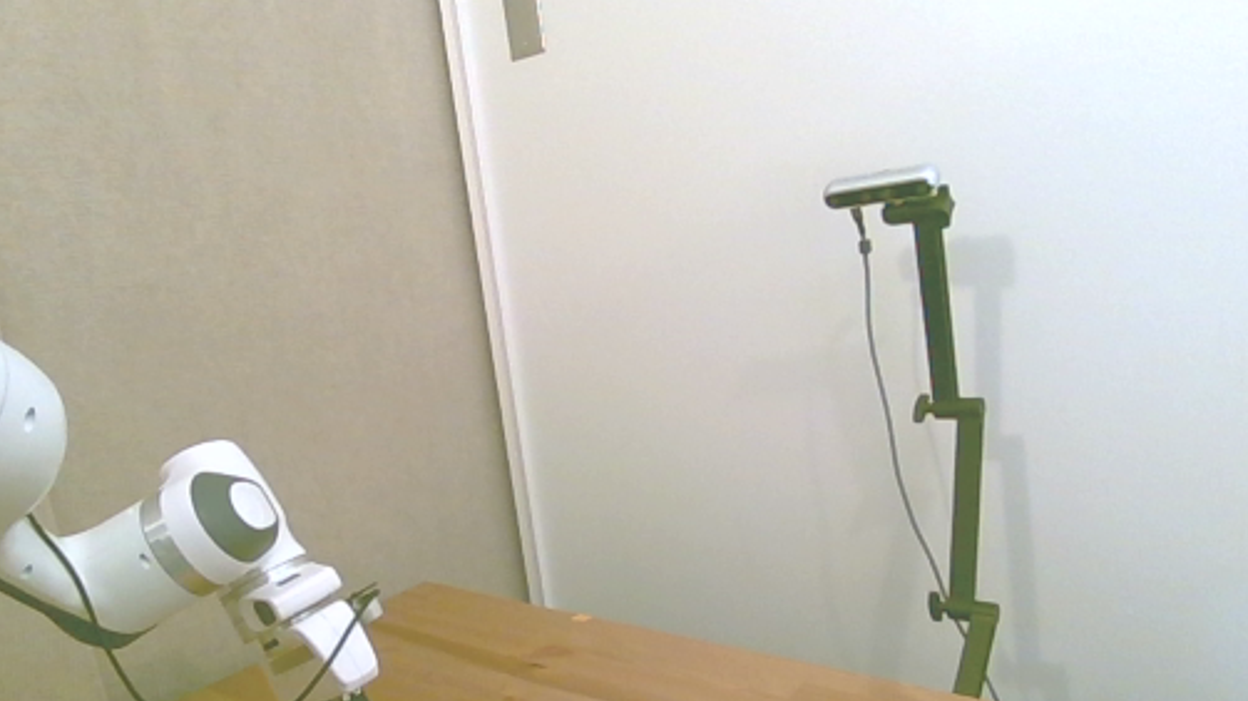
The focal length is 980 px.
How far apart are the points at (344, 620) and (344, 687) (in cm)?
5.5
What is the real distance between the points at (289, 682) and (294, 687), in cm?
0.9
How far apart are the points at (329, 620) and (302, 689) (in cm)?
11.5
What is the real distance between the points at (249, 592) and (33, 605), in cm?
17.0
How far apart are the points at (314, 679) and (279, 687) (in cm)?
10.8
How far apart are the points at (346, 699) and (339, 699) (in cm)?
1.4
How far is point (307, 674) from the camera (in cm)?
86.9
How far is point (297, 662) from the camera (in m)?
0.879
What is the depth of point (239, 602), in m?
0.859
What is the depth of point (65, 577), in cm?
75.2
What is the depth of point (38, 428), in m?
0.590
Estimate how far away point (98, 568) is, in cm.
77.1
